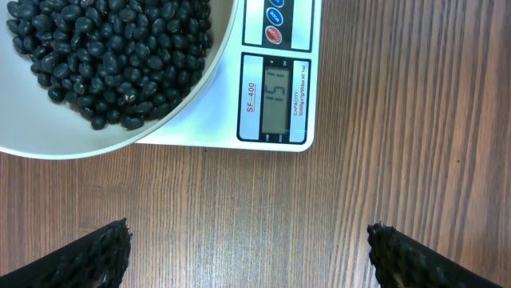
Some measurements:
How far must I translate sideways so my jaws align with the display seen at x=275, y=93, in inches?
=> Right 0.6 inches
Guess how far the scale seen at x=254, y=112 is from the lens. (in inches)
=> 7.9 inches
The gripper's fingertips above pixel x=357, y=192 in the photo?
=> No
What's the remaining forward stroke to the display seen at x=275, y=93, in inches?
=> 5.0 inches
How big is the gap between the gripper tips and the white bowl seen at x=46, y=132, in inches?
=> 5.3 inches
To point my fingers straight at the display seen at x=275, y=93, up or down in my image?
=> Up
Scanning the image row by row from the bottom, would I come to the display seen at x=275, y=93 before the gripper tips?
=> No
